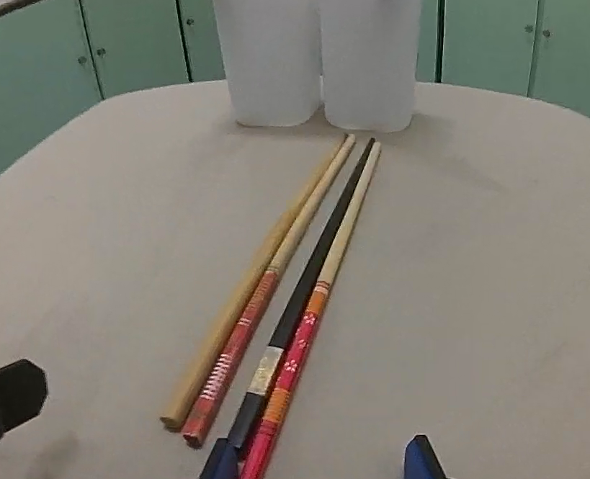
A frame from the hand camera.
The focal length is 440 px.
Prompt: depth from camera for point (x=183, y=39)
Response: About 173 centimeters from the camera.

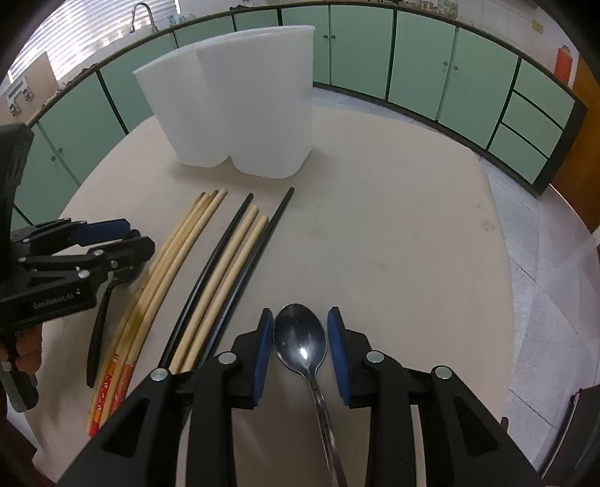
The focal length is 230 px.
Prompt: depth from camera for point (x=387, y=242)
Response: About 15 centimeters from the camera.

